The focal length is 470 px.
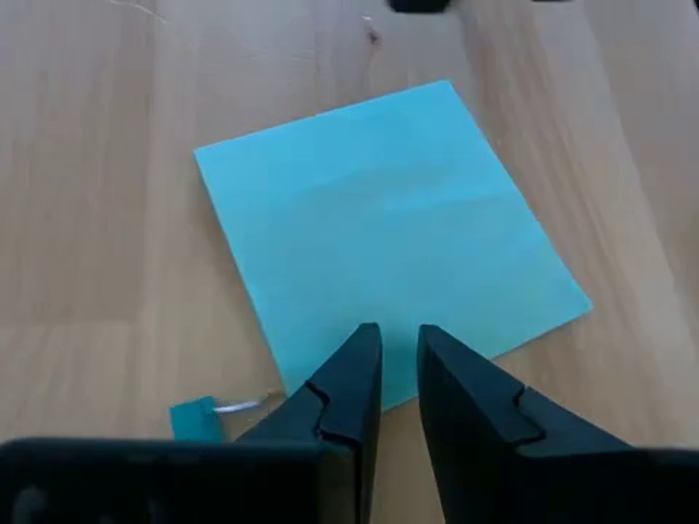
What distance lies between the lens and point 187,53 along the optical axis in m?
0.116

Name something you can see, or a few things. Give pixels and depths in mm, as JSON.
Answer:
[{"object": "small blue clip", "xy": [195, 417], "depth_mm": 92}]

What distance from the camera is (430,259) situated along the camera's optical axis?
0.113 meters

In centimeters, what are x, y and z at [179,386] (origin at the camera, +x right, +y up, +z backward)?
(-3.4, -2.5, -9.3)

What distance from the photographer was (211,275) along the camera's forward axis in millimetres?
101

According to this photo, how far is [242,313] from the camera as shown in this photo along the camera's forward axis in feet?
0.329

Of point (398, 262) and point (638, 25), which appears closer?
point (398, 262)

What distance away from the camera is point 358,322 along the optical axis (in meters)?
0.105

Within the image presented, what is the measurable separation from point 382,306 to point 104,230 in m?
0.063

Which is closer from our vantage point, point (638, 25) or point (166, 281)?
point (166, 281)

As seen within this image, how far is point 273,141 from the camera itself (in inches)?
4.49

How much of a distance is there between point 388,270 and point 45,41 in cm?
9.9

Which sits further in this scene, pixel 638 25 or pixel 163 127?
pixel 638 25

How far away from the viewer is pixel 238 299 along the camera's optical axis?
101mm

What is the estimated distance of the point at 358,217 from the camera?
0.113 m

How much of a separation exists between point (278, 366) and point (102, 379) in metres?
0.034

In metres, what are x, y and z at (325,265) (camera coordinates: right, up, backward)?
(-0.006, -0.001, -0.108)
